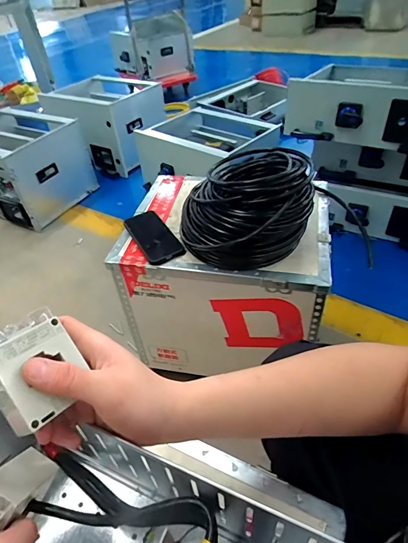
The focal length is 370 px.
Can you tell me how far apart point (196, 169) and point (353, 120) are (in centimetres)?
69.8

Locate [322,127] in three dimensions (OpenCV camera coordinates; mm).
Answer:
(407, -495, 1259)

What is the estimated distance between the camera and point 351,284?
4.113ft

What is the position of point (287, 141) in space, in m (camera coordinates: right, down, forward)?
(0.382, -0.595, 1.664)

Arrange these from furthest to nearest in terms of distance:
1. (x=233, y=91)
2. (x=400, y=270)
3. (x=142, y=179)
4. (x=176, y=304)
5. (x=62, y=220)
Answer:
(x=233, y=91)
(x=142, y=179)
(x=62, y=220)
(x=400, y=270)
(x=176, y=304)

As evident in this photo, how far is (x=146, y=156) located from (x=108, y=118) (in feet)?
0.850

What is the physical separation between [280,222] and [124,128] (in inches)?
56.73

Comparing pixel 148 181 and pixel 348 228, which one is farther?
pixel 148 181

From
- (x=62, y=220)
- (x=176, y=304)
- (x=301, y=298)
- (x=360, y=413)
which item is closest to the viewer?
(x=360, y=413)

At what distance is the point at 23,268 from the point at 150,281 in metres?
0.941

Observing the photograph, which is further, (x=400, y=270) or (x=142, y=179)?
(x=142, y=179)

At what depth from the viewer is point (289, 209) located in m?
0.643

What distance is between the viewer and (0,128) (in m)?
1.880

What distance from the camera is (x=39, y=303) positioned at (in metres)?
1.307

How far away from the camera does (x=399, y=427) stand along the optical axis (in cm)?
38.7

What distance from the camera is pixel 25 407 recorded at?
0.263 m

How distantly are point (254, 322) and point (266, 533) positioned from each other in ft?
1.396

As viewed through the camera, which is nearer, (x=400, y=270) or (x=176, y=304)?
(x=176, y=304)

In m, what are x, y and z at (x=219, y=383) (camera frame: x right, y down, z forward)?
(0.014, 0.104, 0.339)

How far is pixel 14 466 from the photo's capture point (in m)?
0.327

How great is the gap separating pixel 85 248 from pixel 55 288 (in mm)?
271

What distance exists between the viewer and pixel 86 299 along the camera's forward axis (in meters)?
1.306

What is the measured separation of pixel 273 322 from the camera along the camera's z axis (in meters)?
0.767
